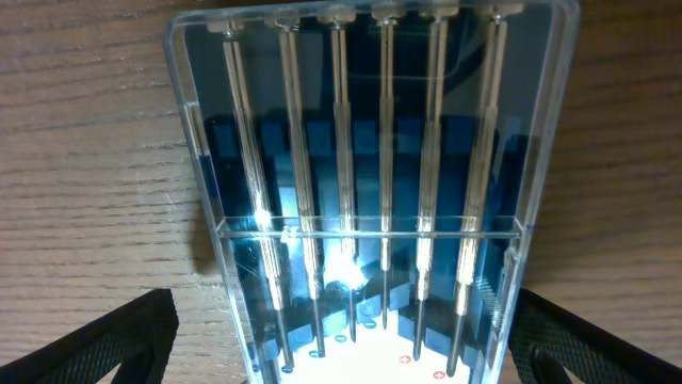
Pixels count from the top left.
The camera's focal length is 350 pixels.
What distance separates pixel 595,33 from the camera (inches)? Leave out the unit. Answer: 2.7
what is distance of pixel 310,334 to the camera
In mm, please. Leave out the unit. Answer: 102
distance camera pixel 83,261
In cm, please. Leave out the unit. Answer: 11.0
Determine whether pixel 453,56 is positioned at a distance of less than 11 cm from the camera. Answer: yep
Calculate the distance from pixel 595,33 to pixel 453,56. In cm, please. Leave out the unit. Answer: 3.0
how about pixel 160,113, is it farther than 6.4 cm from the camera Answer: yep
